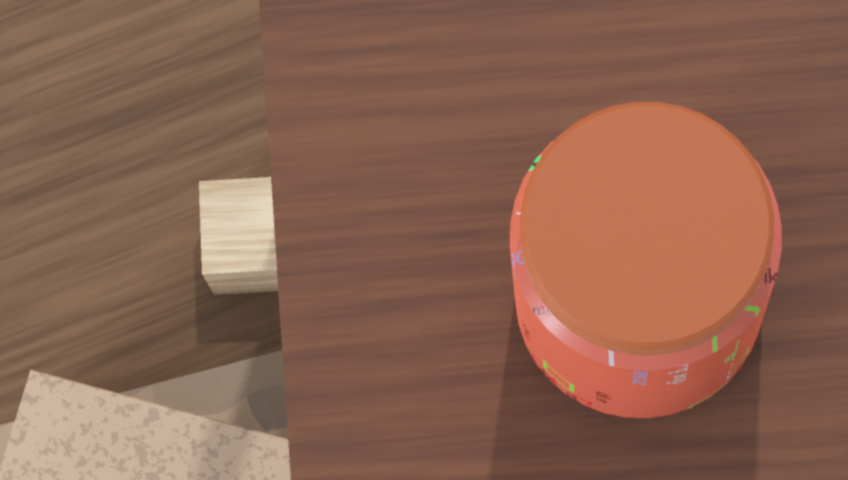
Query: Looking at this photo, what's the depth of the jar seen at (643, 258)?
Result: approximately 98.0 centimeters
Query: Looking at this photo, what's the depth of point (95, 261)?
Result: approximately 156.2 centimeters
Query: Looking at this photo, what's the depth of point (171, 54)?
Result: approximately 158.4 centimeters
Query: Looking at this photo, what's the depth of point (825, 120)?
Result: approximately 111.5 centimeters
